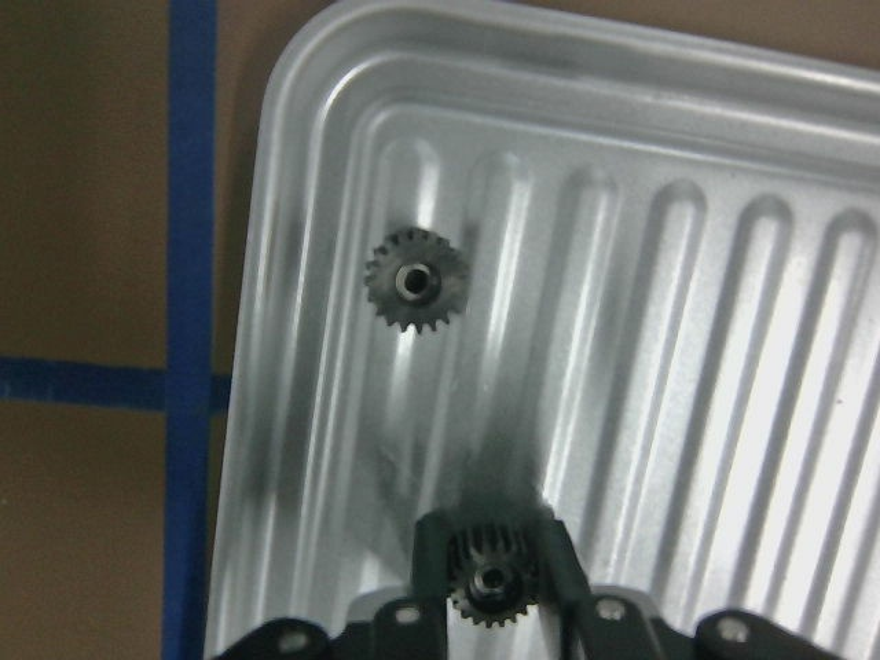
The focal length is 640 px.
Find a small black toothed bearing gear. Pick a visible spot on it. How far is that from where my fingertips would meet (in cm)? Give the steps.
Where the fingertips would meet: at (489, 560), depth ≈ 16.0 cm
Small black toothed bearing gear: at (417, 274), depth ≈ 14.6 cm
Forward = object depth − fingertip depth = 14.6 − 16.0 = -1.4 cm
Right of the fingertips ≈ -1.8 cm
Down from the fingertips ≈ -7.0 cm
Straight-line distance = √(forward² + right² + down²) = √((-1.4)² + (-1.8)² + (-7.0)²) = 7.4 cm
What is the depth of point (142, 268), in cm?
14.8
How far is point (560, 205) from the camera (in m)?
0.150
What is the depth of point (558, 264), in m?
0.152
